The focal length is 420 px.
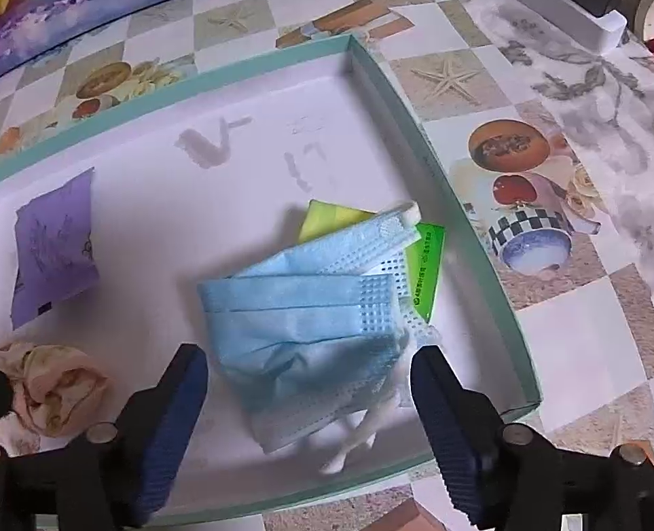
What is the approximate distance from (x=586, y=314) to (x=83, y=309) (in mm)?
267

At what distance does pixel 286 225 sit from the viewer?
8.35 inches

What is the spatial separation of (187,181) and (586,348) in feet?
0.77

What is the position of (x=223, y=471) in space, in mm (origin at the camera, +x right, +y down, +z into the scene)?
(-45, 93, 166)

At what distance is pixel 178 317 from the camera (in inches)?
7.73

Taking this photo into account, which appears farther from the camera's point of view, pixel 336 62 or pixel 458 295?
pixel 336 62

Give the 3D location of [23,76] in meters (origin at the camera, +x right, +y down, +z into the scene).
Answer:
(-0.313, -0.192, 0.312)

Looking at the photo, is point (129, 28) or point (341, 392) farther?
point (129, 28)

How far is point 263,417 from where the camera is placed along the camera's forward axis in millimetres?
154

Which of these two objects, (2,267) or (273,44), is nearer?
(2,267)

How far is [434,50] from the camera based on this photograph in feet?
0.86

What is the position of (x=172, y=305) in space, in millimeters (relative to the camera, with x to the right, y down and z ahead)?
(-77, 21, 199)

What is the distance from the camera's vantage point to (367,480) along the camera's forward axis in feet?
0.47

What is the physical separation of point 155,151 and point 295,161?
0.305ft

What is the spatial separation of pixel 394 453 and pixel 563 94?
0.25 meters

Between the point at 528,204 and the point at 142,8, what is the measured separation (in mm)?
385

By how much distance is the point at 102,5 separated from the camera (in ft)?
1.01

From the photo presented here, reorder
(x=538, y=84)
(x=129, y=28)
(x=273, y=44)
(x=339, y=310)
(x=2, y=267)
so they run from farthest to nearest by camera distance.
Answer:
(x=129, y=28), (x=273, y=44), (x=538, y=84), (x=2, y=267), (x=339, y=310)

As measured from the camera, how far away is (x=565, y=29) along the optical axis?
265 millimetres

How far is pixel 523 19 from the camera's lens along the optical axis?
0.900ft

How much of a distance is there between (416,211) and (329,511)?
5.20 inches

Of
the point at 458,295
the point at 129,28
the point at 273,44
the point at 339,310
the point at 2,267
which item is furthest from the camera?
the point at 129,28

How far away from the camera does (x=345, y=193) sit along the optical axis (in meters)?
0.22
